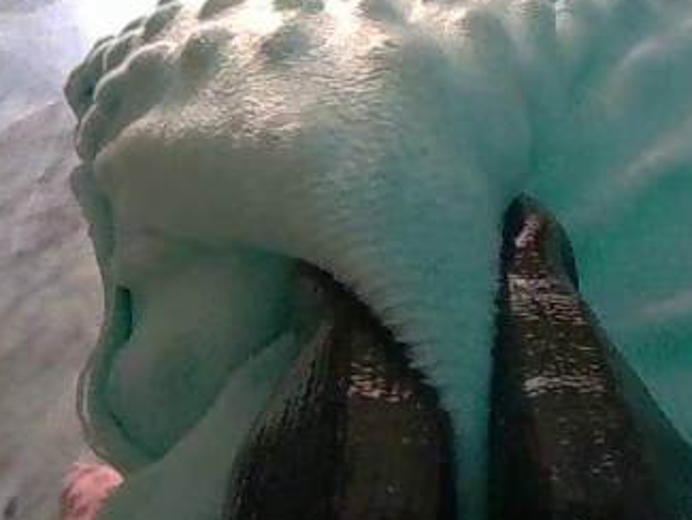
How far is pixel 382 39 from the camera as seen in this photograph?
0.333 ft

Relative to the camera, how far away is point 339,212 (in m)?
0.076

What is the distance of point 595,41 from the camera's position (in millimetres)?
139

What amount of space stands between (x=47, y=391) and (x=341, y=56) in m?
1.010

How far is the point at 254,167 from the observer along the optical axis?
87mm

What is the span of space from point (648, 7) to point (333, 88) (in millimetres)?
87

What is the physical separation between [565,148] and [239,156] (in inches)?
2.03

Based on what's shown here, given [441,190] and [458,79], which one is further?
[458,79]

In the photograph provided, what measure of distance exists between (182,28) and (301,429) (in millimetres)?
92

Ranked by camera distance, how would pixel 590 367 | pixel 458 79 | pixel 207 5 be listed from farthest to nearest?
pixel 207 5 → pixel 458 79 → pixel 590 367

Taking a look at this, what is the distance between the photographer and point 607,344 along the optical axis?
2.84 inches

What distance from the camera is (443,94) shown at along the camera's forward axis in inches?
3.74

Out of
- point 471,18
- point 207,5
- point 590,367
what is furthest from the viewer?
point 207,5

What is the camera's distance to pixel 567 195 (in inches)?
4.49

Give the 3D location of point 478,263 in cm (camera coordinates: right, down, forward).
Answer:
(1.2, 0.0, 7.7)

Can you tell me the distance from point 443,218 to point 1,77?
4.834ft

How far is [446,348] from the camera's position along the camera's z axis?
7.0 cm

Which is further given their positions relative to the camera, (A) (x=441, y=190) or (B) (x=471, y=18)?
(B) (x=471, y=18)

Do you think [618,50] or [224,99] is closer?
[224,99]

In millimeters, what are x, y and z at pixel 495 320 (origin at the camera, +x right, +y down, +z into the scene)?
(13, 5, 74)

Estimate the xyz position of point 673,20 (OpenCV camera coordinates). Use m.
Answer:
(0.059, -0.043, 0.150)

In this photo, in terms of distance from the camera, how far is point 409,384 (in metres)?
0.068
